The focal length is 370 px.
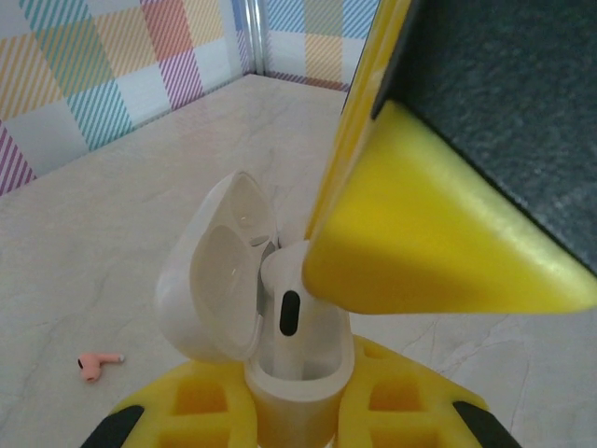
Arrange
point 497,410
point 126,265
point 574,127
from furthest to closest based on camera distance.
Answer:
point 126,265, point 497,410, point 574,127

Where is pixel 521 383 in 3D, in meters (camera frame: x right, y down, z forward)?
(0.163, 0.112, 0.258)

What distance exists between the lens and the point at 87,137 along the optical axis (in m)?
0.575

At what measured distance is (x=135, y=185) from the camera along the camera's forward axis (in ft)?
1.593

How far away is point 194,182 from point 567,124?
47.6cm

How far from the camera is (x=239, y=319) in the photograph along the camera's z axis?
65 millimetres

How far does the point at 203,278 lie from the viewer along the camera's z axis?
0.061m

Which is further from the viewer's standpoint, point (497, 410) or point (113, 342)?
point (113, 342)

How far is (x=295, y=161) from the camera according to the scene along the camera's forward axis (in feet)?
1.668

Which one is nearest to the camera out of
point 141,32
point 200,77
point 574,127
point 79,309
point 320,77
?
point 574,127

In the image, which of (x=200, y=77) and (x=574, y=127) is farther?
(x=200, y=77)

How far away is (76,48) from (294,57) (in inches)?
17.03

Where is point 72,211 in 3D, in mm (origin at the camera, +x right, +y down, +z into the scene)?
(-273, -17, 449)

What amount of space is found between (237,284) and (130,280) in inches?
12.75

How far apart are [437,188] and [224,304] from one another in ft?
0.138

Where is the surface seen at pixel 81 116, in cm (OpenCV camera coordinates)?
(-32.6, -16.8, 55.8)

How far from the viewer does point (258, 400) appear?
0.063 meters

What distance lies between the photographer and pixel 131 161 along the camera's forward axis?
533 millimetres

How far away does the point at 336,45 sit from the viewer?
2.389 ft

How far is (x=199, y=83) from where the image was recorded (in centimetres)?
73.0

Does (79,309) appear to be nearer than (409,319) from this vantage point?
No

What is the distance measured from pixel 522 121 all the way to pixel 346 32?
76.5 cm

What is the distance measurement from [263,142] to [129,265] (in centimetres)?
27.6
